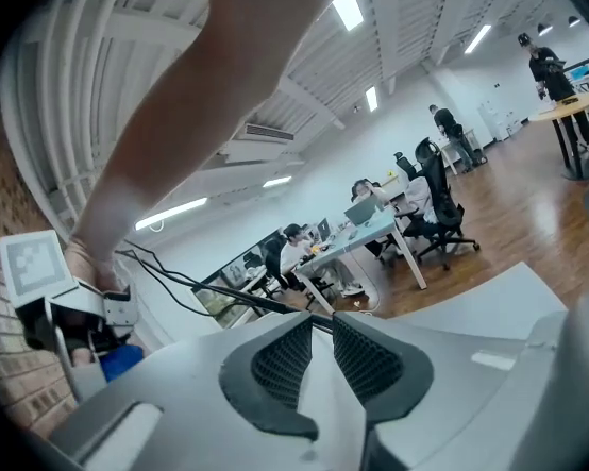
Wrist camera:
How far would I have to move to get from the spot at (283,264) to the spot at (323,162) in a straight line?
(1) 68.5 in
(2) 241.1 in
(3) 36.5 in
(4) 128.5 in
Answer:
4
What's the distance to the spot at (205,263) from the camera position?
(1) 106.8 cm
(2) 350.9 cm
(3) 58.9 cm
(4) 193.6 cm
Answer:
2
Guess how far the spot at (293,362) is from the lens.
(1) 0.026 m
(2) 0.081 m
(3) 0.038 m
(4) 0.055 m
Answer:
2
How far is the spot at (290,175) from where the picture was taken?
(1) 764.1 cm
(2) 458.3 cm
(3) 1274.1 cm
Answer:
2
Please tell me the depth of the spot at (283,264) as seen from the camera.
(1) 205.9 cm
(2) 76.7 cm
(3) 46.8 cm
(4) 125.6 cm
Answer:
1
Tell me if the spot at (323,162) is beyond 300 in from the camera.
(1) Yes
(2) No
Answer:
2
